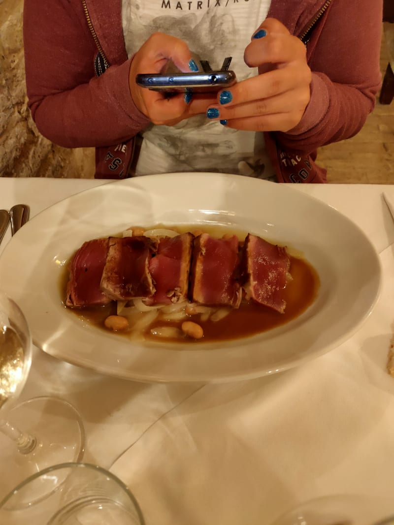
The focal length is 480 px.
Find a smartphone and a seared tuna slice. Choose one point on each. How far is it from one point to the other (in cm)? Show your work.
Smartphone: pixel (190, 79), depth ≈ 33.3 cm
Seared tuna slice: pixel (265, 272), depth ≈ 39.1 cm
Difference in the image plane ≈ 14.8 cm
Depth difference = 39.1 - 33.3 = 5.8 cm
Distance = sqrt(difference in the image plane^2 + depth difference^2) = sqrt(14.8^2 + 5.8^2) = 15.9 cm
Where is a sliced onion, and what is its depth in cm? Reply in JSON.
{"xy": [160, 232], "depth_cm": 43.9}
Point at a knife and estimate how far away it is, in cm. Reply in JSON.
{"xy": [18, 217], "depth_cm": 44.0}
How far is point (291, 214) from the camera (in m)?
0.42
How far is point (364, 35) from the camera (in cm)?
45.3
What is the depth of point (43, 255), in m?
0.40
